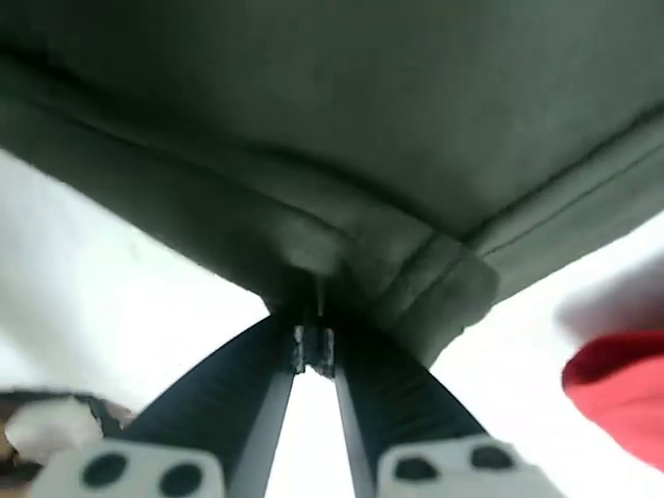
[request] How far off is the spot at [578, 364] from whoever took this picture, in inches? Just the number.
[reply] 4.6
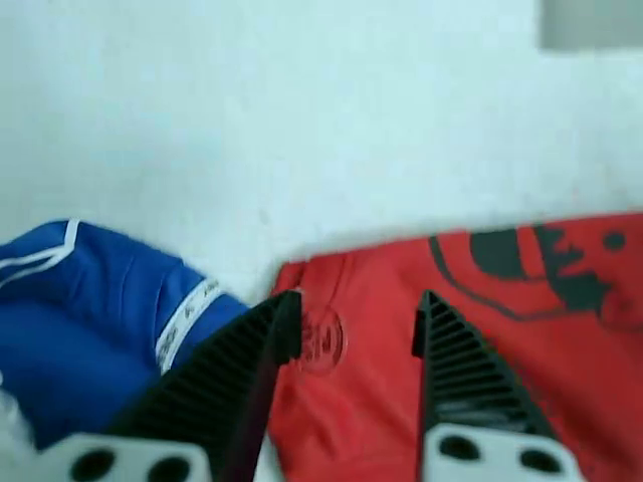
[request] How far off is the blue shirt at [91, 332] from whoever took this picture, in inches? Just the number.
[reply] 7.5
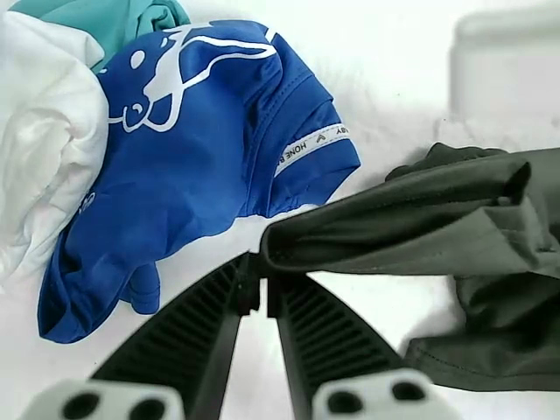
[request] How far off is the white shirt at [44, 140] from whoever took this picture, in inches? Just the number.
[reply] 7.3
